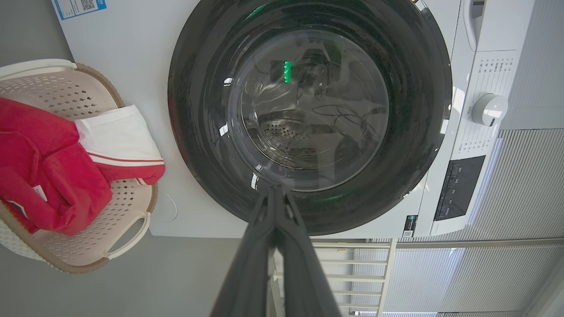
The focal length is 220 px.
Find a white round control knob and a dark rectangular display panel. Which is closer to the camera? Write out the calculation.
White round control knob: pixel (489, 109), depth ≈ 32.0 cm
Dark rectangular display panel: pixel (458, 186), depth ≈ 39.4 cm
Compare the depths: 32.0 < 39.4
Closer: white round control knob
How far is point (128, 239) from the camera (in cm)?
45.8
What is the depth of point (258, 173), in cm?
44.9
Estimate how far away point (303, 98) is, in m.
0.390
